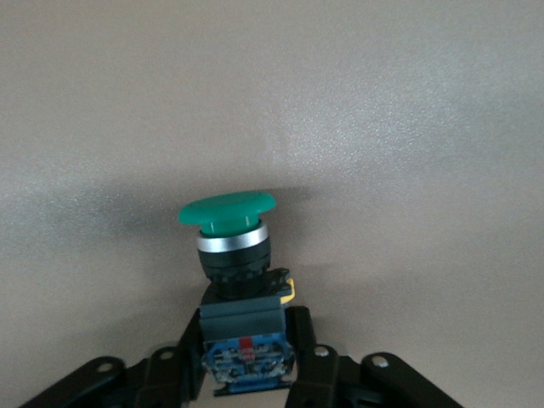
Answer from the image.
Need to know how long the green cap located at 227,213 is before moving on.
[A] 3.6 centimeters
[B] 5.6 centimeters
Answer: A
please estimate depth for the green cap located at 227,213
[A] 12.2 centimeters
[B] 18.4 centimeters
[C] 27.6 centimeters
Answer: A
